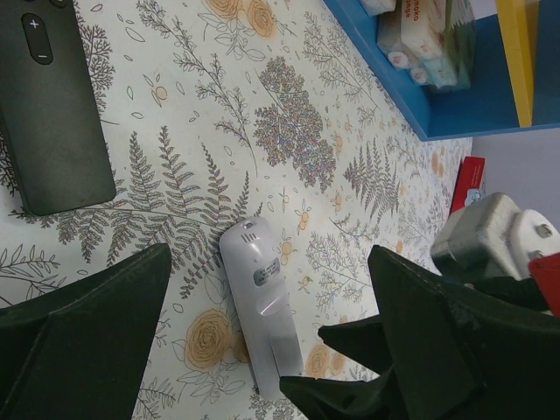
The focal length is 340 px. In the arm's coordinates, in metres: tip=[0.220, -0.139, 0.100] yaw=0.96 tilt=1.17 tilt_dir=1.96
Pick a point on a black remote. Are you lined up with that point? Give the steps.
Black remote: at (51, 130)
Going straight down, the gripper lands at: (160, 244)
Error right in the image ≈ -0.061 m
Error up in the image ≈ 0.052 m
Image right, in the arm's axes = (cos(yaw), sin(yaw)) = (cos(0.96), sin(0.96)) = (0.574, 0.819)
Image up, in the arm's axes = (-sin(yaw), cos(yaw)) = (-0.819, 0.574)
Move = error right * image right + error up * image up = -0.061 * (0.574, 0.819) + 0.052 * (-0.819, 0.574) = (-0.078, -0.020) m
New position = tip + move = (0.220, -0.139) + (-0.078, -0.020) = (0.142, -0.159) m
Length of the move = sqrt((-0.078)^2 + (-0.020)^2) = 0.081 m
Lined up (within 0.02 m)? 0.081 >= 0.02, so no
